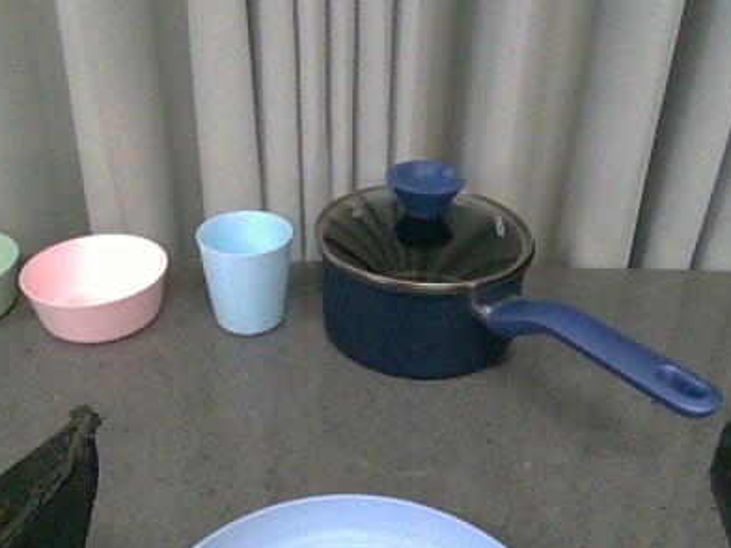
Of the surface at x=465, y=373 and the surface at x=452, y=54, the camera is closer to the surface at x=465, y=373.
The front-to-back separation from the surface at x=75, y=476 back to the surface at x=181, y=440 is 40.3 cm.
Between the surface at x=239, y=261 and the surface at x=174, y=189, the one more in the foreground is the surface at x=239, y=261.
